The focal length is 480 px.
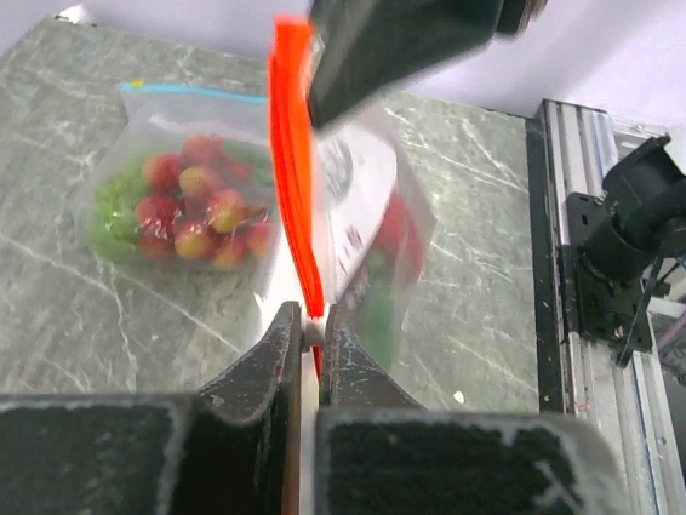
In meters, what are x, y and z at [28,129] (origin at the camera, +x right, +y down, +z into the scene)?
(-0.367, -0.150, 0.545)

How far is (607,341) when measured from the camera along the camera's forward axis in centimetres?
45.7

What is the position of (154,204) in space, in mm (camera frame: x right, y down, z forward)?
(-166, -47, 415)

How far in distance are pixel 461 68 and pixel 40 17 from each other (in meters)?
0.602

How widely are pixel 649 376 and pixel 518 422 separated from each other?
0.506 metres

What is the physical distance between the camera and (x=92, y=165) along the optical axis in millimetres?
523

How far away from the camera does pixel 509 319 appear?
468mm

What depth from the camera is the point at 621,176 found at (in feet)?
1.388

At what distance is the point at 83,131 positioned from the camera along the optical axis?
1.815ft

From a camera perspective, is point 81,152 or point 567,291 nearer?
point 567,291

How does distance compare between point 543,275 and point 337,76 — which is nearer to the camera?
point 337,76

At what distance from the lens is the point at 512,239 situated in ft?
1.740

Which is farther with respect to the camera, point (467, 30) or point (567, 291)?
point (567, 291)

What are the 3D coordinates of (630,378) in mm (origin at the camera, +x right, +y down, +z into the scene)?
(271, 114, 444)

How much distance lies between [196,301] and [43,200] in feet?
0.683

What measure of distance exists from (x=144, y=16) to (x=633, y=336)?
77.2 cm

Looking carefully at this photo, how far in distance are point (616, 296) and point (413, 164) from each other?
26.6 cm

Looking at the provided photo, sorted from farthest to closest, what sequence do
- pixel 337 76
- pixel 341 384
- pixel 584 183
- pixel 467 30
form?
pixel 584 183
pixel 467 30
pixel 337 76
pixel 341 384

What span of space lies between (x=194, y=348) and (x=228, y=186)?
0.148 m

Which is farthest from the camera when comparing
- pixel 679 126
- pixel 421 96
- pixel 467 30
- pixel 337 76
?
pixel 421 96

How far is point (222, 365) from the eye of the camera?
407 millimetres

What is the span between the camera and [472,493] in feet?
0.109

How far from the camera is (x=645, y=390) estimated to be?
438 mm
